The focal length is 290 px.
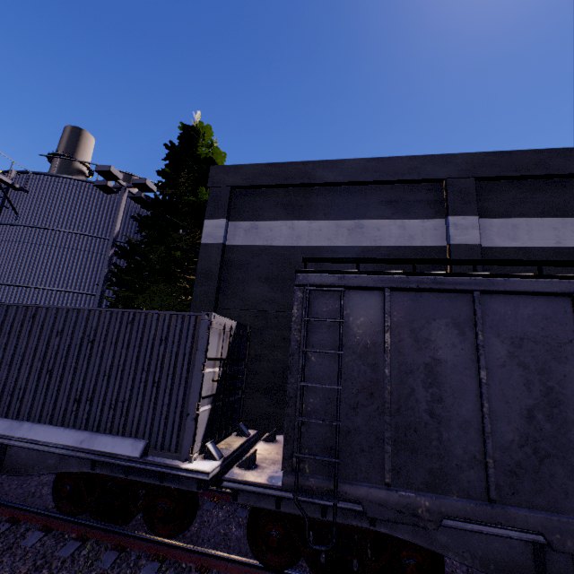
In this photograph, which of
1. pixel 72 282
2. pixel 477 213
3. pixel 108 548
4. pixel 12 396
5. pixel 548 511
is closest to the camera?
pixel 548 511

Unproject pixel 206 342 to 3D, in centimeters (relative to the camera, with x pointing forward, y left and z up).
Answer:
(547, 153, -105)

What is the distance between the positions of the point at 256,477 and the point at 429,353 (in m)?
3.39

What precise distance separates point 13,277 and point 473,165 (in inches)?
816

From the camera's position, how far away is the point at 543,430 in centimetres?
395

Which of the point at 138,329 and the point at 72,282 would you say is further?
the point at 72,282

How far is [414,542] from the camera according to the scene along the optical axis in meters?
4.03

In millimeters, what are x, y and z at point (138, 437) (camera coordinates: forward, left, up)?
(5352, 2768, -2801)

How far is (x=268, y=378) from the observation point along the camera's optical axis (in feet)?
32.1

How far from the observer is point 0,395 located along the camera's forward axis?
240 inches

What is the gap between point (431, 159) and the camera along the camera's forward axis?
34.1 feet

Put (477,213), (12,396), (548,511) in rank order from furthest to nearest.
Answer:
(477,213)
(12,396)
(548,511)

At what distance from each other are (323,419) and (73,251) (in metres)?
16.2

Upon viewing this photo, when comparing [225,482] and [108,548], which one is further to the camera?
[108,548]

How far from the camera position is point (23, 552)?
15.5 feet

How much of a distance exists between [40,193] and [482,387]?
20319mm

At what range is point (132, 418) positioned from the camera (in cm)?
546

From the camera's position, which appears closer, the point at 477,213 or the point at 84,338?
the point at 84,338

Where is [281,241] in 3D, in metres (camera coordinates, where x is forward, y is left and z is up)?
(10.95, 0.22, 1.73)

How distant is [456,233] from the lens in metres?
9.64

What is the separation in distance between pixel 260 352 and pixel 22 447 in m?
6.20

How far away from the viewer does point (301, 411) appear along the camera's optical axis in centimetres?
440

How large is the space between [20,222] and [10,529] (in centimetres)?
1499
